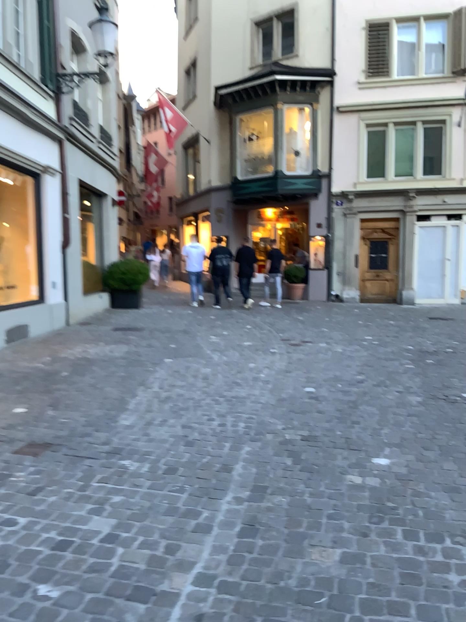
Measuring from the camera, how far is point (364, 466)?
9.74 ft

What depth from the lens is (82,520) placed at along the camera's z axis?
241 centimetres

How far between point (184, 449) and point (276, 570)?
4.34 ft

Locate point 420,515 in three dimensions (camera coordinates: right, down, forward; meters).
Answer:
(0.88, 0.98, 2.41)

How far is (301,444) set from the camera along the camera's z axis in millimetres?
3338

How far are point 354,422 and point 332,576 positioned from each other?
71.6 inches

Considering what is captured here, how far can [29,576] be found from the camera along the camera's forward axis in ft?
6.55

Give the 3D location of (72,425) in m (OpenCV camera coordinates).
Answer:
(-1.12, 0.85, 3.66)

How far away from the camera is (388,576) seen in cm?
199

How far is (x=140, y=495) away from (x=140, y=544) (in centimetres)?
44

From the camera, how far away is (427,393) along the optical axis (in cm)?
445

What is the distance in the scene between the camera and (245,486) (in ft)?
9.09

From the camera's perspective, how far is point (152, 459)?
3109 mm

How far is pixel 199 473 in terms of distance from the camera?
115 inches

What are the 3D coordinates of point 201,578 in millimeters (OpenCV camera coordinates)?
(-119, 1065, 2012)
